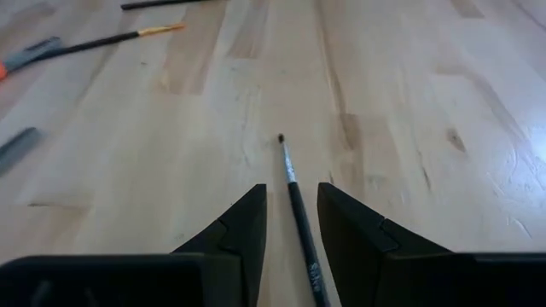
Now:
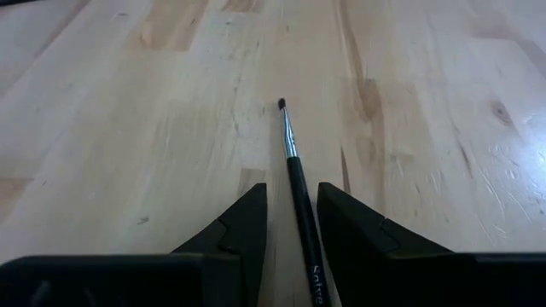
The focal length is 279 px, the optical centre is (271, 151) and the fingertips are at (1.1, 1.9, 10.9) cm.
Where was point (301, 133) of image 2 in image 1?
[298, 164]
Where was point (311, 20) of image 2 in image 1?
[302, 65]
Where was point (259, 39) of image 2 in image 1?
[260, 82]
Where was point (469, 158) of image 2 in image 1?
[429, 177]
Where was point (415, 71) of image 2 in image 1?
[388, 106]
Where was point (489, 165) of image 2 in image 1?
[445, 181]
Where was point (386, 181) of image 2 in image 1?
[365, 199]
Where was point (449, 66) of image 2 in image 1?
[415, 101]
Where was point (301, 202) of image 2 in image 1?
[301, 218]
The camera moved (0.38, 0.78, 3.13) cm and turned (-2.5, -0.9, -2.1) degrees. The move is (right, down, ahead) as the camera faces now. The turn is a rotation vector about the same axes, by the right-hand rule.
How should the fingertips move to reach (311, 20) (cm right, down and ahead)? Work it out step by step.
In image 1: (302, 65)
Lens distortion: small
Without the rotation = (302, 65) rotated by (2.5, 0.9, 2.1) degrees = (310, 53)
Disparity in y = 53 - 20 = 33 px
Pixels from centre = 53 - 151 = -98 px
Depth = (focal length * move down - pixels from centre * move ahead) / disparity = (279 * 0.78 - (-98) * 3.13) / 33 = (217.62 - (-306.74)) / 33 = 524.36 / 33 = 15.9 cm
Right of the camera = (x - centre x) * depth / focal length = (311 - 271) * 15.9 / 279 = 2.3 cm
Down from the camera = (y - centre y) * depth / focal length = (20 - 151) * 15.9 / 279 = -7.5 cm
Offset = (right, down, depth) - fingertips = (2.3, -7.5, 15.9) - (1.1, 1.9, 10.9) = (1.2, -9.4, 5.0) cm
Between the fingers? no
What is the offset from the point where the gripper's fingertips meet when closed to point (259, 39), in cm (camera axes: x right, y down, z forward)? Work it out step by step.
In image 1: (260, 82)
Lens distortion: small
Without the rotation = (260, 82) rotated by (2.5, 0.9, 2.1) degrees = (267, 69)
Disparity in y = 69 - 39 = 30 px
Pixels from centre = 69 - 151 = -82 px
Depth = (focal length * move down - pixels from centre * move ahead) / disparity = (279 * 0.78 - (-82) * 3.13) / 30 = (217.62 - (-256.66)) / 30 = 474.28 / 30 = 15.8 cm
Right of the camera = (x - centre x) * depth / focal length = (259 - 271) * 15.8 / 279 = -0.7 cm
Down from the camera = (y - centre y) * depth / focal length = (39 - 151) * 15.8 / 279 = -6.3 cm
Offset = (right, down, depth) - fingertips = (-0.7, -6.3, 15.8) - (1.1, 1.9, 10.9) = (-1.8, -8.2, 4.9) cm
Between the fingers? no
